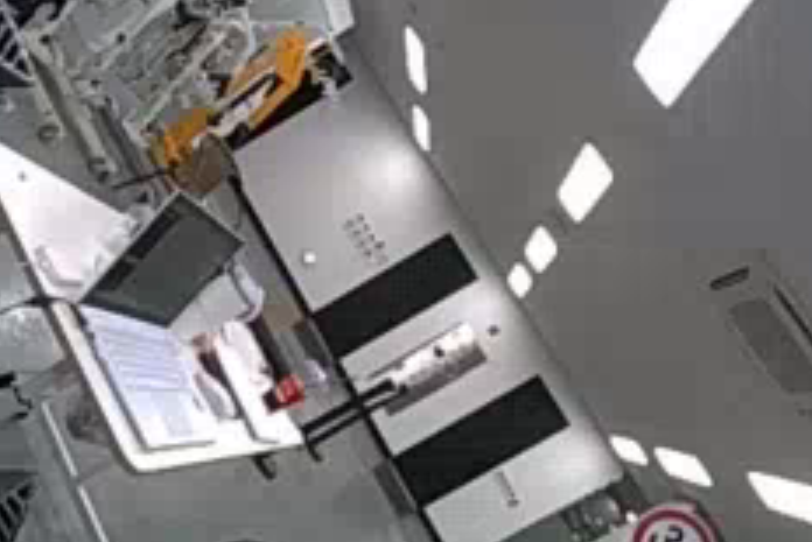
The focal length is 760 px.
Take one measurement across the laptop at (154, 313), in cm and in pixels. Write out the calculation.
Physical span: about 35.1 cm
Edge pixels: (139, 434), (169, 202)
Span in pixels = sqrt((169 - 139)^2 + (434 - 202)^2) = 234 px
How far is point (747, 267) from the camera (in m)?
3.739
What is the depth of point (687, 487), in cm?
722.9
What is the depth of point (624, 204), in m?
4.876
